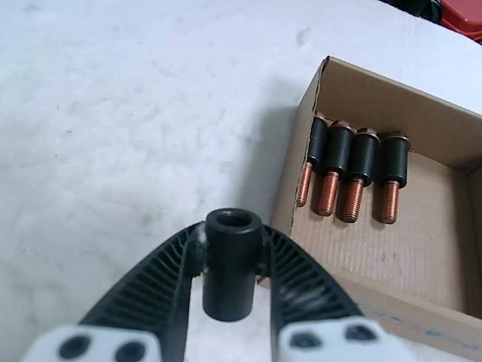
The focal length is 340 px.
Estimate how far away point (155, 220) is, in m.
0.20
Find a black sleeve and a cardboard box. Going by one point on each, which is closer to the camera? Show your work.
Black sleeve: pixel (231, 265), depth: about 12.3 cm
Cardboard box: pixel (392, 98), depth: about 23.4 cm
Depths: 12.3 < 23.4
Closer: black sleeve
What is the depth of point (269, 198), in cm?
22.6
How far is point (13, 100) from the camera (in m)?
0.22
